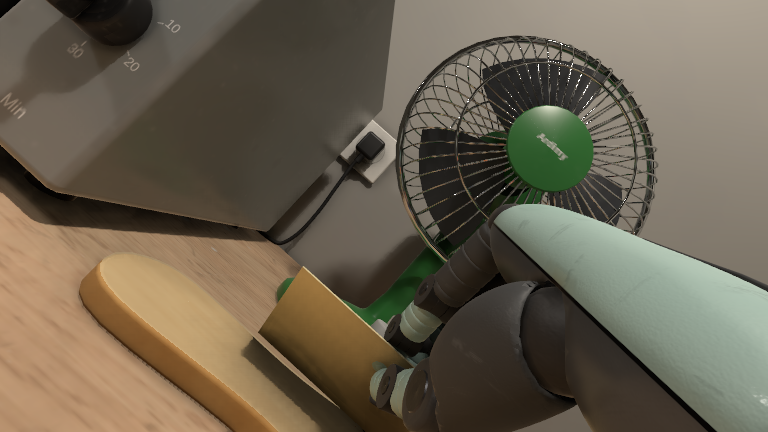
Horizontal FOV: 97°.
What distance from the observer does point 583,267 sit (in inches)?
2.69

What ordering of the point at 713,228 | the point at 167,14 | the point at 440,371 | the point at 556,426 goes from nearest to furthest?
the point at 440,371
the point at 167,14
the point at 556,426
the point at 713,228

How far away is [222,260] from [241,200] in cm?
5.8

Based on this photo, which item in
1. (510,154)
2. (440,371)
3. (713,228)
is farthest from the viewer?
(713,228)

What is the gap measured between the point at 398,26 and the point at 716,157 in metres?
0.622

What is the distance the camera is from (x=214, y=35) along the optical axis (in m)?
0.159

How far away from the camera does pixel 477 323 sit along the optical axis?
0.256 feet

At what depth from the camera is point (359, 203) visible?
0.574m

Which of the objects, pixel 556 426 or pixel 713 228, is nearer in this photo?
pixel 556 426

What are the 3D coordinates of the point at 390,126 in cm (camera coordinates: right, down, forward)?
(1.1, -15.5, 59.1)

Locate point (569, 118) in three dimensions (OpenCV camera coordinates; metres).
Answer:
(0.167, -0.088, 0.306)

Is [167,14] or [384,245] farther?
[384,245]

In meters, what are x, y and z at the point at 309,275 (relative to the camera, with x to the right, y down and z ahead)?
(-0.033, 0.026, 0.150)

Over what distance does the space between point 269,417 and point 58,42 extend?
18.9 centimetres

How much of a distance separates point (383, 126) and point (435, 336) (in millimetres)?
480

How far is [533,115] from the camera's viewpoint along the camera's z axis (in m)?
0.305

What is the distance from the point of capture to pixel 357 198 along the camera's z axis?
22.64 inches

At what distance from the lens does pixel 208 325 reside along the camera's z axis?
0.163 m

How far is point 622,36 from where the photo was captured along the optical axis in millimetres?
632

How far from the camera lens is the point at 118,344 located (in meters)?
0.129

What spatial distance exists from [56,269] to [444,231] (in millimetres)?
285

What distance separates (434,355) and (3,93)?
21.0 centimetres

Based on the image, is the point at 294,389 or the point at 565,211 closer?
the point at 565,211
